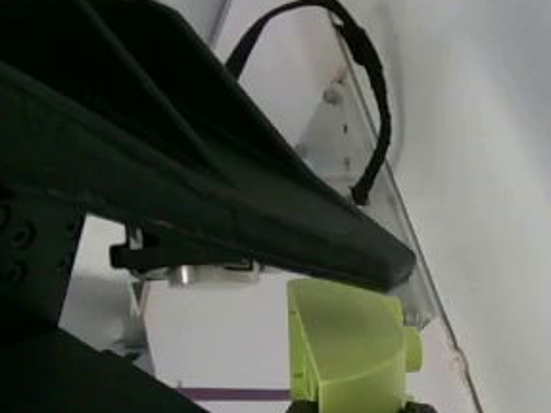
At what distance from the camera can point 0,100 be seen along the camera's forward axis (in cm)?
11.6

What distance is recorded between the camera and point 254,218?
130mm

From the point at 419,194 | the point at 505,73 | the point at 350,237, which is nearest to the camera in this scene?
the point at 350,237

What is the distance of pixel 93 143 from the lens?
0.396 feet

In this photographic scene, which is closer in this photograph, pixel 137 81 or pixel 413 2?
pixel 137 81

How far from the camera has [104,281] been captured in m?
1.220

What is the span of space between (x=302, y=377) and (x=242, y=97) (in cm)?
5.7

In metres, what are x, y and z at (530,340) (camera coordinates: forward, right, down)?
(0.373, 0.132, 0.069)

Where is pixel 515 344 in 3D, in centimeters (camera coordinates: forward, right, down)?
(38.4, 12.7, 7.3)

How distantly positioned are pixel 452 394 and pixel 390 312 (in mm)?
310

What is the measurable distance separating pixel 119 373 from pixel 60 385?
0.015 m

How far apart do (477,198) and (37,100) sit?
1.094 ft

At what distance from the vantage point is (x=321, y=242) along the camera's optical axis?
132 millimetres

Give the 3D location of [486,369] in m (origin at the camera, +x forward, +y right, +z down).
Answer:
(0.404, 0.117, 0.090)

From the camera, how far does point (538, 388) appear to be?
0.366 meters

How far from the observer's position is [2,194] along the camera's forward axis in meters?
0.168

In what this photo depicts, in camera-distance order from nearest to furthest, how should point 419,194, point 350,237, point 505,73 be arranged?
point 350,237 → point 505,73 → point 419,194

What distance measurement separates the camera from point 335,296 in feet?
0.488

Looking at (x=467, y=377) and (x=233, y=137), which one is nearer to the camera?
(x=233, y=137)

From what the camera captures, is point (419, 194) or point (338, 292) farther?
point (419, 194)

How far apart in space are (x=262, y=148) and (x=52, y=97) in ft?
0.137

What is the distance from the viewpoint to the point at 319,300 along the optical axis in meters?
0.147
